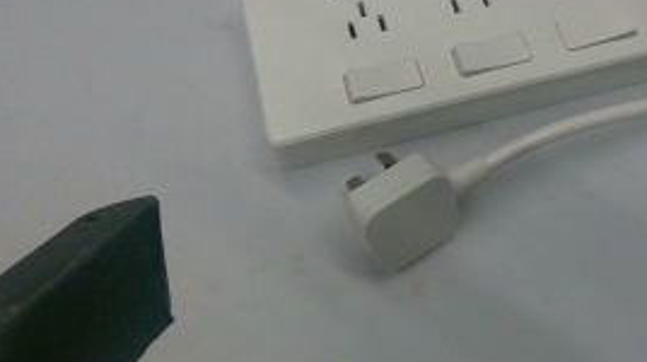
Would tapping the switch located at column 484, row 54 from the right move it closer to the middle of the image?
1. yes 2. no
1. yes
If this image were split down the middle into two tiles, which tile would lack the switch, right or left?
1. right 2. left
2. left
